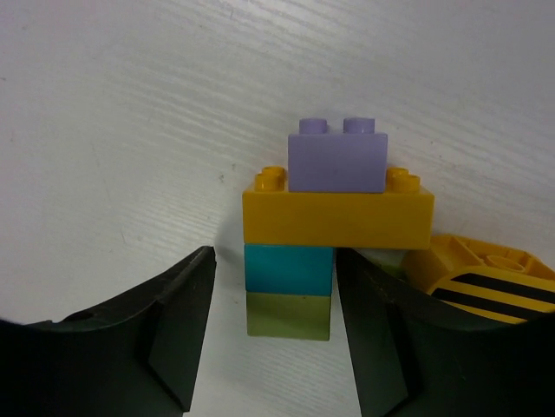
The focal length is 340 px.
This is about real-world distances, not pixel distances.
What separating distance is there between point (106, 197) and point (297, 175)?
97 millimetres

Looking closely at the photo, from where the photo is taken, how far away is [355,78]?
0.428 ft

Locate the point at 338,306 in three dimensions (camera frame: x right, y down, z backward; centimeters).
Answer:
(2.9, 4.5, -15.6)

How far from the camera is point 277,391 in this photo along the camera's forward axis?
17.3 centimetres

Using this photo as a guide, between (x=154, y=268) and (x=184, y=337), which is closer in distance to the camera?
(x=184, y=337)

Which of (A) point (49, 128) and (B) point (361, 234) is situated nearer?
(B) point (361, 234)

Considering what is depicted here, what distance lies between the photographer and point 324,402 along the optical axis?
0.560 ft

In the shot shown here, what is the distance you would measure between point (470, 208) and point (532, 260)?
2.9cm

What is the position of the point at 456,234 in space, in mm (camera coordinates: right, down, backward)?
(75, 12, -141)

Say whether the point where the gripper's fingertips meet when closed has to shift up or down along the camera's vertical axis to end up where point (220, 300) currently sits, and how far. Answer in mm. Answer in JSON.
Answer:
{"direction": "down", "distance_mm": 24}

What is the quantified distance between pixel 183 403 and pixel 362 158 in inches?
3.69

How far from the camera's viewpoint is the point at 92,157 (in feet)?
0.502

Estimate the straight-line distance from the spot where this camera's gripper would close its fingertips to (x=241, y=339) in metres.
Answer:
0.051

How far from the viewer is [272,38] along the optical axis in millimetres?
131

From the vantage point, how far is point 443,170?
13.5 cm

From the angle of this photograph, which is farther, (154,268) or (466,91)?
(154,268)

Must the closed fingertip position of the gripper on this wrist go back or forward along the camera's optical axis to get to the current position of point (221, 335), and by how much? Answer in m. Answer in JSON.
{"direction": "forward", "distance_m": 0.020}

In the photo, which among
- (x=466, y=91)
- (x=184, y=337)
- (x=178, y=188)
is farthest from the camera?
(x=178, y=188)

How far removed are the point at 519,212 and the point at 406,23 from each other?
8.6 cm

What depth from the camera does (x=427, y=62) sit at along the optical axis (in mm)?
126

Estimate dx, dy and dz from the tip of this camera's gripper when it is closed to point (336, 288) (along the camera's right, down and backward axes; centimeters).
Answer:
(2.8, 1.6, -0.5)

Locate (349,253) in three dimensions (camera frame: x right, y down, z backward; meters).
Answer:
(0.029, 0.018, -0.133)

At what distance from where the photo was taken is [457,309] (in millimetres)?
79

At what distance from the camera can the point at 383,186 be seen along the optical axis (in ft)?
0.357

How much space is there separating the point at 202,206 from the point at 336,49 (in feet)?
0.277

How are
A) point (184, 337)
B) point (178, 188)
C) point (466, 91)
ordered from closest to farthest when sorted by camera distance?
point (184, 337)
point (466, 91)
point (178, 188)
